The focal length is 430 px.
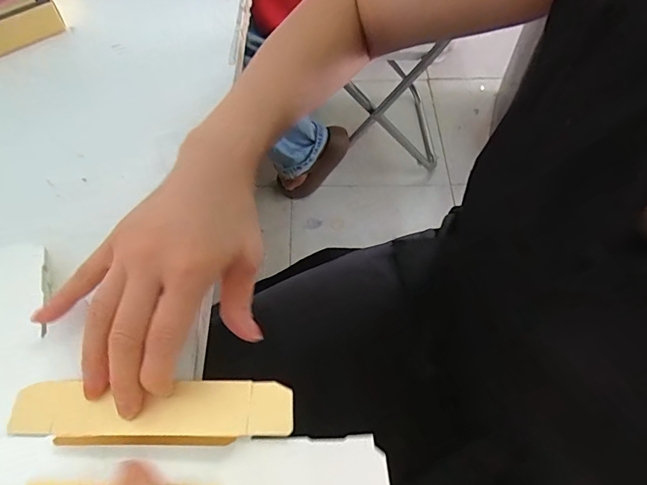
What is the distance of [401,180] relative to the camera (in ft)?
4.12

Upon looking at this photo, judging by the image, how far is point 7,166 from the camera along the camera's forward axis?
1.117ft

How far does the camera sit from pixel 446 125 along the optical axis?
55.43 inches

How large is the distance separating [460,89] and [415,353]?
1242mm

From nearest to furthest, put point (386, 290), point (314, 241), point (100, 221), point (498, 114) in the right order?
1. point (100, 221)
2. point (386, 290)
3. point (314, 241)
4. point (498, 114)

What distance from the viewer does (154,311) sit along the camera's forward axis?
0.22 meters

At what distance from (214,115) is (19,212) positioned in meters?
0.18

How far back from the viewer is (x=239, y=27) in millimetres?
451

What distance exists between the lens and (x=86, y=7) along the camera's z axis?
527mm

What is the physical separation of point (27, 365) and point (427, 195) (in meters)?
1.08

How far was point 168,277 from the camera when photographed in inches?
8.73

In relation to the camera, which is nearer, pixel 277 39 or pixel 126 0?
pixel 277 39

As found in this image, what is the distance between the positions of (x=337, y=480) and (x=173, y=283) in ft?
0.43

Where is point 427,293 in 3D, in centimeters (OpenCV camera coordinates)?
(9.9, 4.9, 42.6)

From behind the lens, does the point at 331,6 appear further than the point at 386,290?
No

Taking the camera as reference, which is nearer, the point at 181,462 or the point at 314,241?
the point at 181,462

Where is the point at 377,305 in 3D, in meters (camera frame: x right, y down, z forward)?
(0.053, 0.063, 0.433)

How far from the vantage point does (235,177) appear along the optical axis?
253 mm

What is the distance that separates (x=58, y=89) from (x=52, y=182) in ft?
0.39

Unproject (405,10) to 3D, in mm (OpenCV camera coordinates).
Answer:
(58, -166, 314)

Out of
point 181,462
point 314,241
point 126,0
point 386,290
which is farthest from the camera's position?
point 314,241

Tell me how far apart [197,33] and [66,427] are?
1.03 meters

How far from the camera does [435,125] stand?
141.4 cm
